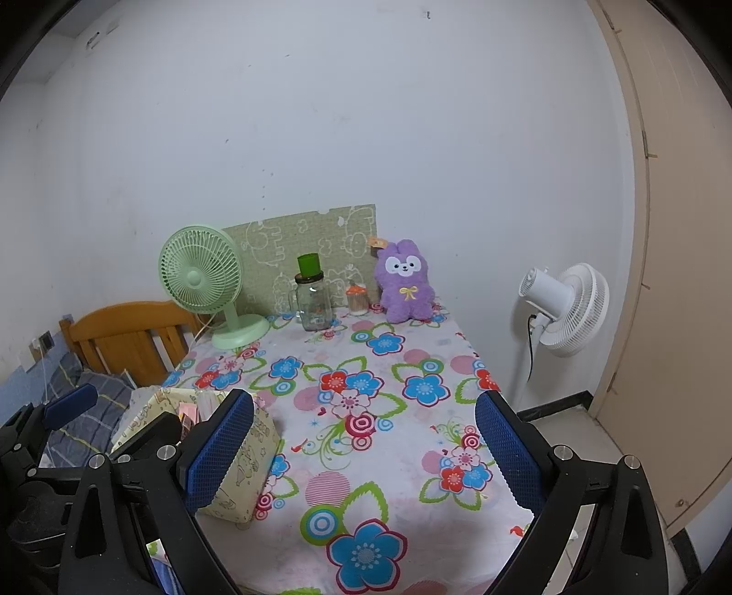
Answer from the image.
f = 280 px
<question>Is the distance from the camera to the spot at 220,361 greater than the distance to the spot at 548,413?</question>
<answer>No.</answer>
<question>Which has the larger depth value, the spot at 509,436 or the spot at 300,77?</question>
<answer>The spot at 300,77.</answer>
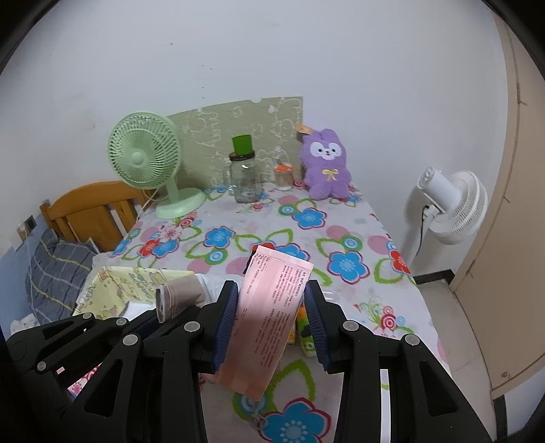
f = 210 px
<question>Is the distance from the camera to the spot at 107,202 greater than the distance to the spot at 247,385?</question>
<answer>Yes.</answer>
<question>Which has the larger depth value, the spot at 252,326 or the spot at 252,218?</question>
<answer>The spot at 252,218.</answer>
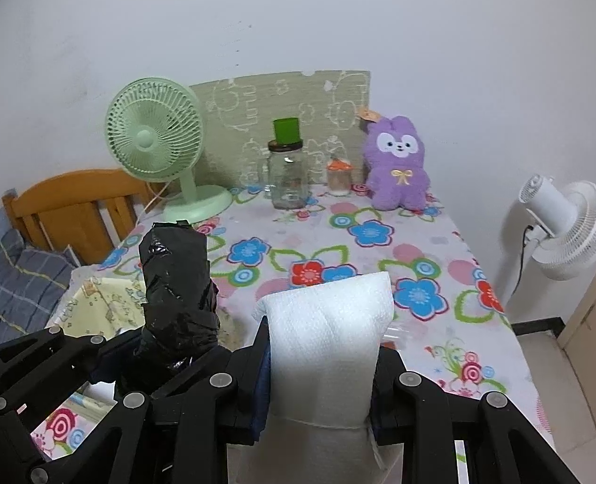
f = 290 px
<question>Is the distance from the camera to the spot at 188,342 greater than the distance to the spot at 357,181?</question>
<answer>No.</answer>
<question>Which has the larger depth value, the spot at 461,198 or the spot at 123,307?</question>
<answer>The spot at 461,198.</answer>
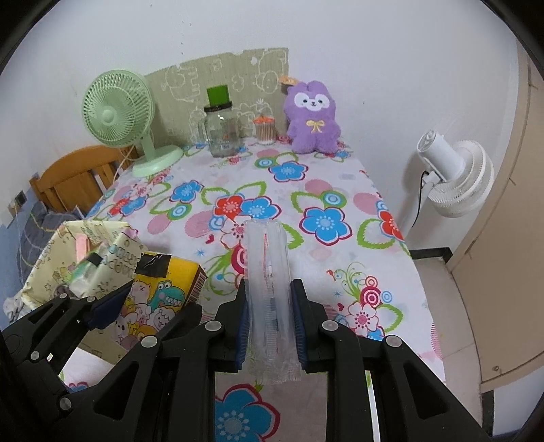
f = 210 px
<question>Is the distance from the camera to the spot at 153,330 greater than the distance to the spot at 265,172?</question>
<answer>No.</answer>
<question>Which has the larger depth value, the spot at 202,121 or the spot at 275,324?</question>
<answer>The spot at 202,121.</answer>
